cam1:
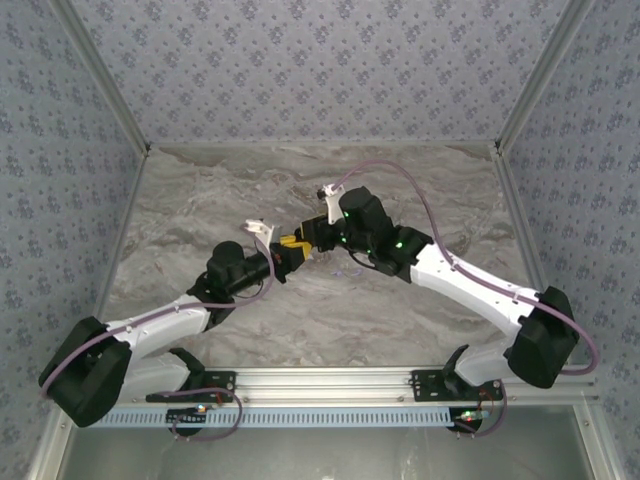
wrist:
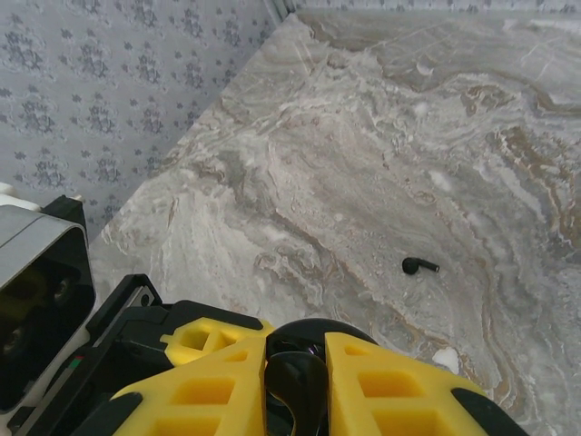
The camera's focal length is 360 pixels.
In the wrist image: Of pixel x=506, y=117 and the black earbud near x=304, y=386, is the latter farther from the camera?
no
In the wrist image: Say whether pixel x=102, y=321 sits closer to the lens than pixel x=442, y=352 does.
yes
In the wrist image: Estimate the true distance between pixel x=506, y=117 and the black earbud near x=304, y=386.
40.2 cm
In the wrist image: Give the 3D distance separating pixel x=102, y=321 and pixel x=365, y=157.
34.9 cm
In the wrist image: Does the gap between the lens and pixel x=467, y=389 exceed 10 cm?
no
